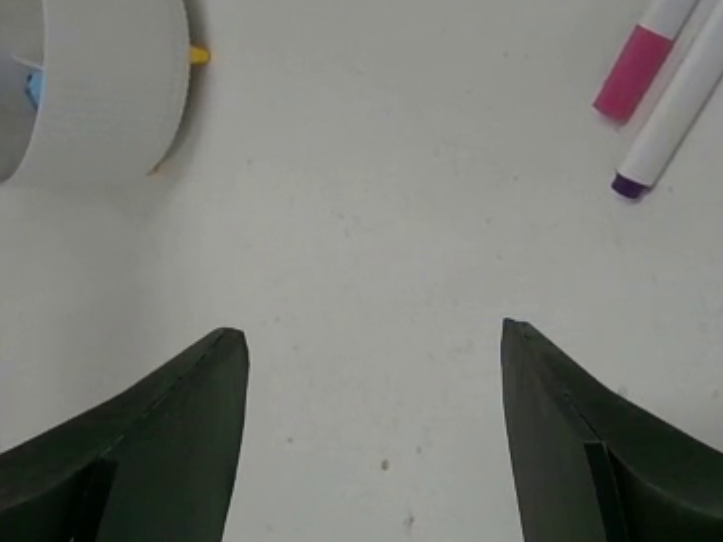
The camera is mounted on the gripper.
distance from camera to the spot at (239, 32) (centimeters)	42.1
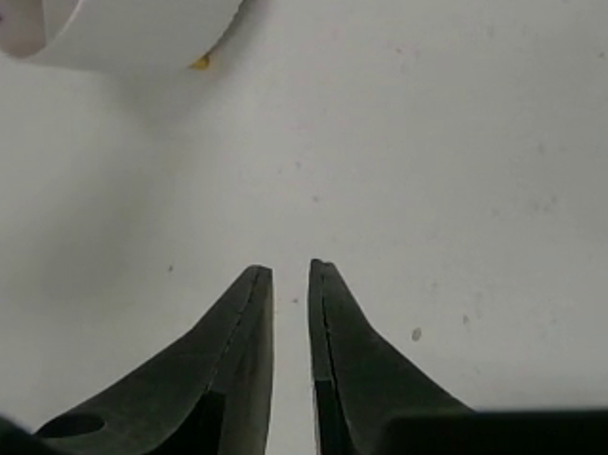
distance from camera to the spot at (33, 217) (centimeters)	55.5
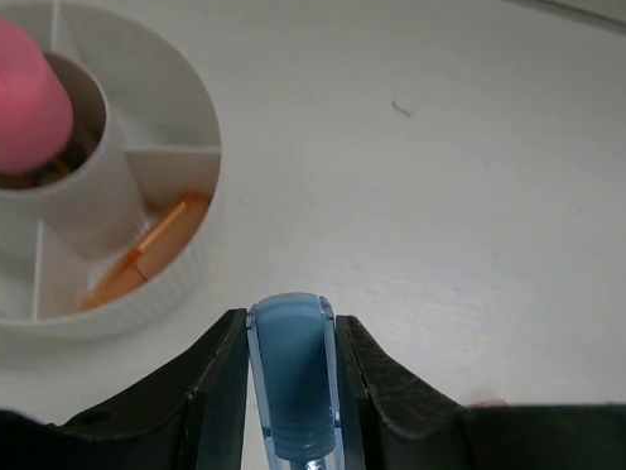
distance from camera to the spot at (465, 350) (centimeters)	30.7
